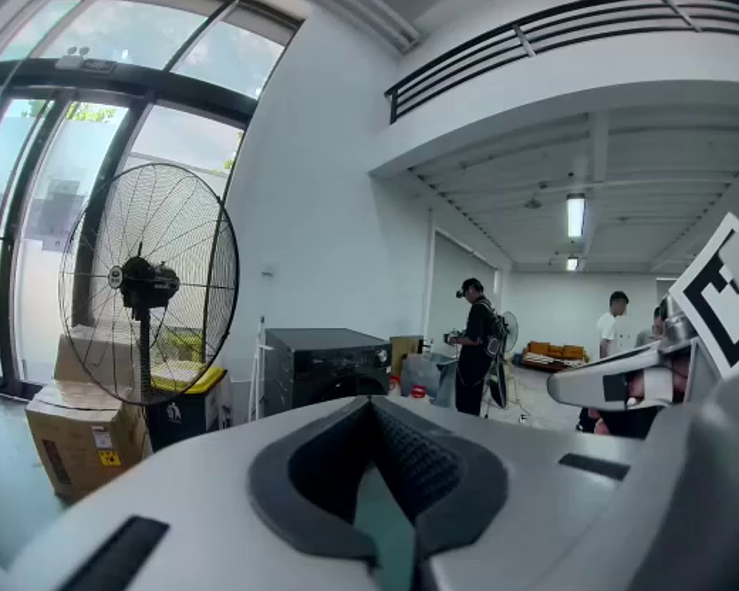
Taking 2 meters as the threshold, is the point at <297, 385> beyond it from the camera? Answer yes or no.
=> No
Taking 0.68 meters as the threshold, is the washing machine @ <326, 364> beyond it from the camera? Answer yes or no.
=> Yes
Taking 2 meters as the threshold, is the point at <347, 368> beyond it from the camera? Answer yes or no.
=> No
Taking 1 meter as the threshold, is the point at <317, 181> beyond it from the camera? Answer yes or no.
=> Yes
